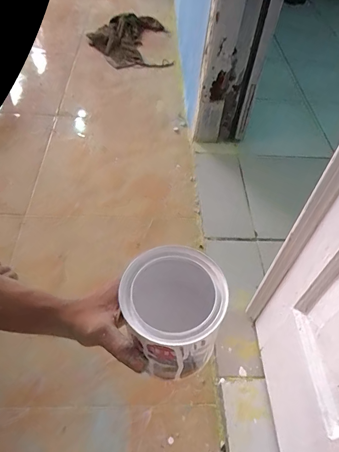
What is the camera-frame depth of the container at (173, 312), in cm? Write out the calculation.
Edge pixels: (172, 246), (172, 379)
True span across the line of sight ≈ 14.6 cm
Span in the image = 379 - 246 = 133 px
Focal length ≈ 340 px
Distance from the camera = focal length · true span / span in the image = 340 · 14.6 / 133 = 37.3 cm
